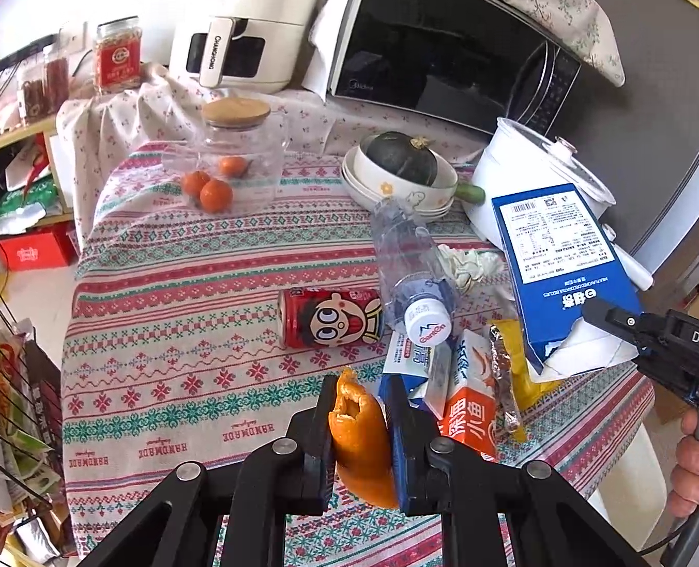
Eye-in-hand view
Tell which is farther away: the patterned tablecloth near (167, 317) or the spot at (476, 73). The spot at (476, 73)
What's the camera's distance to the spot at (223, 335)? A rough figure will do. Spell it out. Two hundred sixty-nine millimetres
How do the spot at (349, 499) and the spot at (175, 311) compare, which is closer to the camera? The spot at (349, 499)
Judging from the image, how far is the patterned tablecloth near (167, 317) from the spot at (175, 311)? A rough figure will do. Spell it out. Ten millimetres
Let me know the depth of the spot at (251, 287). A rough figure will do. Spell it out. Three hundred fourteen millimetres
